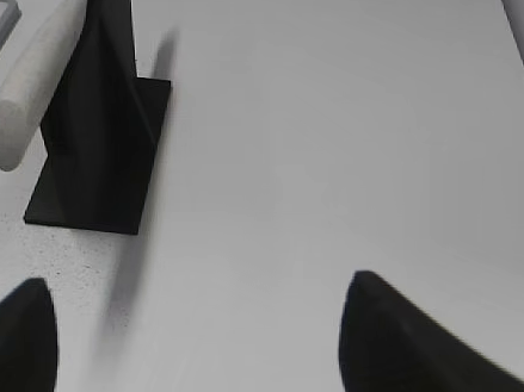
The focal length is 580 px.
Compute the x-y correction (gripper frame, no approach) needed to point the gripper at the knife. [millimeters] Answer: left by 73 millimetres, up by 16 millimetres
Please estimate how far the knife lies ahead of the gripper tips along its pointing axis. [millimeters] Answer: roughly 182 millimetres
